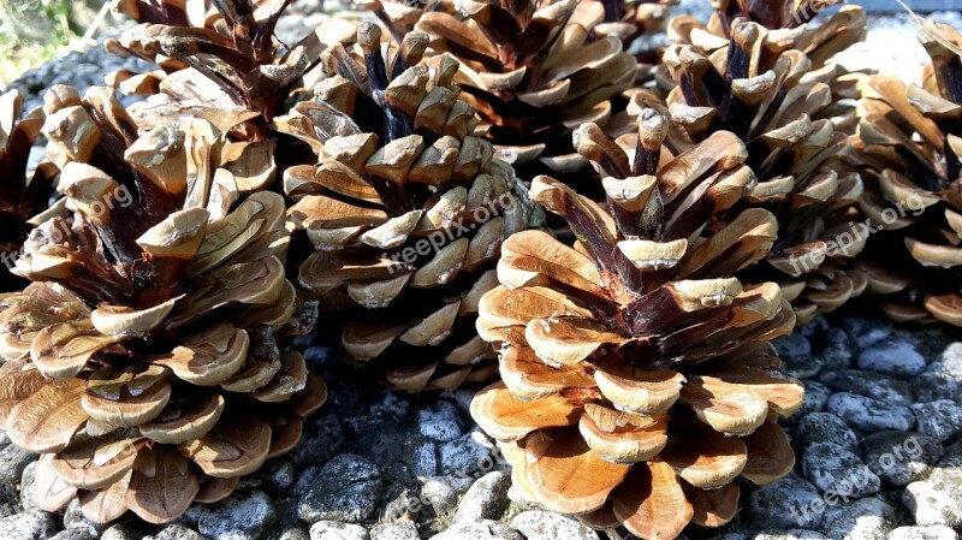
Quick check: width of the open pine cone near <399, 211>, in m? Return JSON.
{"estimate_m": 0.041}

wondering how long the open pine cone near <399, 211> is
[m] Return JSON.
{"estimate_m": 0.070}

Range to the open pine cone near <399, 211>, in m? Return JSON.
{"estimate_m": 0.254}

